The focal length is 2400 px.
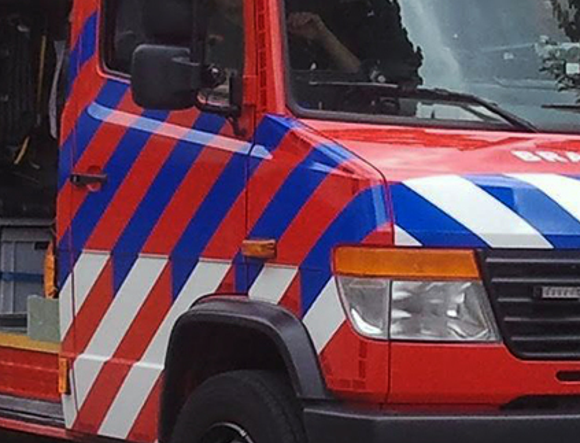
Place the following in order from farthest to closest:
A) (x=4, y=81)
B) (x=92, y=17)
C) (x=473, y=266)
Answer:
(x=4, y=81), (x=92, y=17), (x=473, y=266)

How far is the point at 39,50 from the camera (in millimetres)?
10516

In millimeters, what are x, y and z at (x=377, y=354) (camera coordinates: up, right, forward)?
(-394, 260, 7147)

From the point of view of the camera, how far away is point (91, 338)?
860 cm

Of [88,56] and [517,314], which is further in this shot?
[88,56]

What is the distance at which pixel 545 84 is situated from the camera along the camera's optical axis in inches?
316

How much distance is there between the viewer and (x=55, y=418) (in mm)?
8921

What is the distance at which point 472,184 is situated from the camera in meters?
7.24

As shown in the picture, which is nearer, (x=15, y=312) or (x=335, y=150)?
(x=335, y=150)

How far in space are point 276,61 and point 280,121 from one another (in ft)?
0.68

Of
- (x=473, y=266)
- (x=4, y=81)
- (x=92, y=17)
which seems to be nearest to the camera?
(x=473, y=266)

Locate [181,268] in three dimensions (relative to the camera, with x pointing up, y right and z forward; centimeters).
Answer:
(-16, -36, 810)

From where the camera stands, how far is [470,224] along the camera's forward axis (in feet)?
23.5

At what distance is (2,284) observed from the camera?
9.88m

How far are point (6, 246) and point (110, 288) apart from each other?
1.56m

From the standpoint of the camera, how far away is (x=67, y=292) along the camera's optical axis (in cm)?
879

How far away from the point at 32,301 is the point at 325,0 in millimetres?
2198

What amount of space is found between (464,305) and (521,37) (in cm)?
124

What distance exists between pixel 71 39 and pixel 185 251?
3.76ft

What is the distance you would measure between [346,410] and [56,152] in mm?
2941

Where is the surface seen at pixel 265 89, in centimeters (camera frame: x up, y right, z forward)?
(42, -8, 770)

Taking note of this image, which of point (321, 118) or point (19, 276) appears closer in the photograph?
point (321, 118)

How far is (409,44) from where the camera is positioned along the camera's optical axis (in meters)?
7.84
